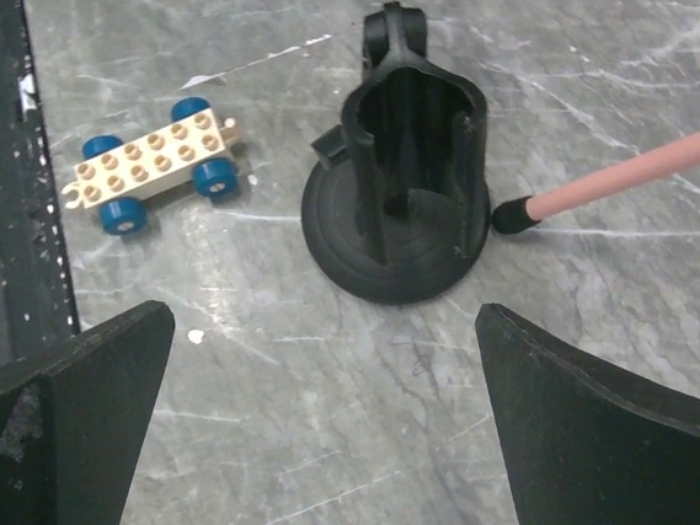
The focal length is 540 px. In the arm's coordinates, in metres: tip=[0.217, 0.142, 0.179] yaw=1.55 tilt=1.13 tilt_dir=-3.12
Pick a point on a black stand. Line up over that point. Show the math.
Black stand: at (429, 234)
Going straight down, the gripper lands at: (364, 355)
Gap right in the image: about 0.041 m
Gap up in the image: about 0.070 m
Image right, in the arm's axes = (cos(yaw), sin(yaw)) = (cos(1.55), sin(1.55)) = (0.021, 1.000)
Image up, in the arm's axes = (-sin(yaw), cos(yaw)) = (-1.000, 0.021)
Move = gap right * image right + gap up * image up = 0.041 * (0.021, 1.000) + 0.070 * (-1.000, 0.021) = (-0.069, 0.042) m
Target = tip + move = (0.217, 0.142) + (-0.069, 0.042) = (0.148, 0.184) m
Length of the move = sqrt((-0.069)^2 + 0.042^2) = 0.081 m
Lined up already (within 0.02 m)? 0.081 >= 0.02, so no
